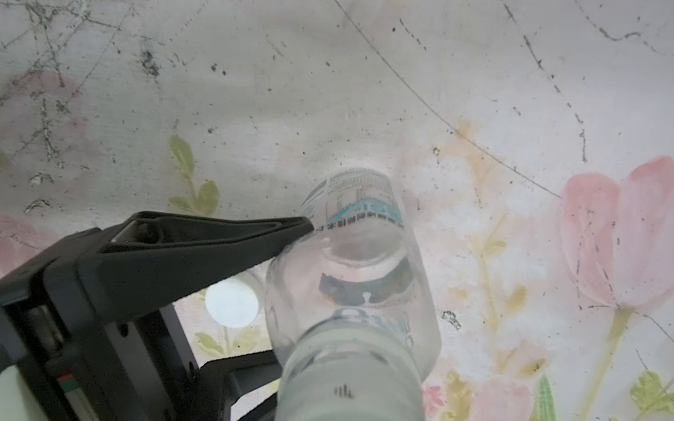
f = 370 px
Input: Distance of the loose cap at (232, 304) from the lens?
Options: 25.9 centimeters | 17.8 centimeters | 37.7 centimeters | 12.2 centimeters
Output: 25.9 centimeters
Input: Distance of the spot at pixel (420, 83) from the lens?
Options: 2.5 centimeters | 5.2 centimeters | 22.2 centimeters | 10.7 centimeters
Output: 22.2 centimeters
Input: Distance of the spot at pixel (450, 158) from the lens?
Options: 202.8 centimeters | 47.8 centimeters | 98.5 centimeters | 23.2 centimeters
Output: 23.2 centimeters
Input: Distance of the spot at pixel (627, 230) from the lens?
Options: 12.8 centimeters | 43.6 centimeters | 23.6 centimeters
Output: 23.6 centimeters
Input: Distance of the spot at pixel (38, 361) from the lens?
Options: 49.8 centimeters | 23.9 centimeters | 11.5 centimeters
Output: 11.5 centimeters
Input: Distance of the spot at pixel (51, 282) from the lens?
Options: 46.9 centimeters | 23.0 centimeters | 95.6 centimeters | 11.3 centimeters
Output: 11.3 centimeters
